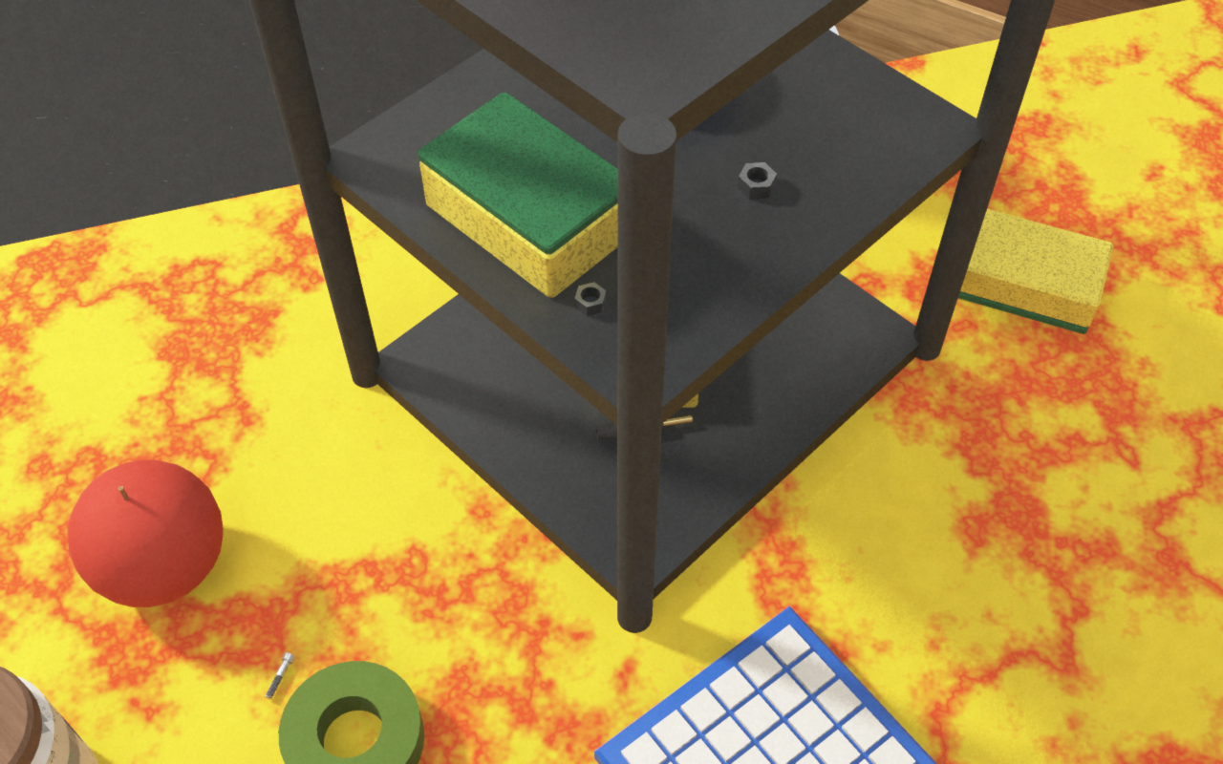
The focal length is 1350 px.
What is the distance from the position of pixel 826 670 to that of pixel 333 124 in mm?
1386

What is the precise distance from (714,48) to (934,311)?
1.206 ft

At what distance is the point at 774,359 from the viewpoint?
0.808 m

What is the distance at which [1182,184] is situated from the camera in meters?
0.909

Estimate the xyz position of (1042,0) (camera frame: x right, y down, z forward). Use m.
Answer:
(0.193, -0.171, 0.603)

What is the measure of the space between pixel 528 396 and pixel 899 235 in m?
0.274

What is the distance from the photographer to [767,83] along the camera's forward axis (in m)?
0.699

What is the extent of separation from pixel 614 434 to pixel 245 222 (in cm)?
30.4

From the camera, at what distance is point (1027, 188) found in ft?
2.975

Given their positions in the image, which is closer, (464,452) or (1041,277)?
(464,452)

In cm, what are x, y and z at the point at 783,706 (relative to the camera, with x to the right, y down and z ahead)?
(8.7, 16.3, 67.7)

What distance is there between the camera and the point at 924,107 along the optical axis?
2.258ft

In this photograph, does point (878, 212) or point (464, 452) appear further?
point (464, 452)

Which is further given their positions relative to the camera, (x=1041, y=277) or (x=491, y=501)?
(x=1041, y=277)

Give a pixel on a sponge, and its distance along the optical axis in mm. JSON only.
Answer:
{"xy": [1037, 271], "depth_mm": 825}

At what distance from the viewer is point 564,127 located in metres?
0.680

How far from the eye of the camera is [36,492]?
30.34 inches

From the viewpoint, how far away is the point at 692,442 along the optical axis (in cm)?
77.3
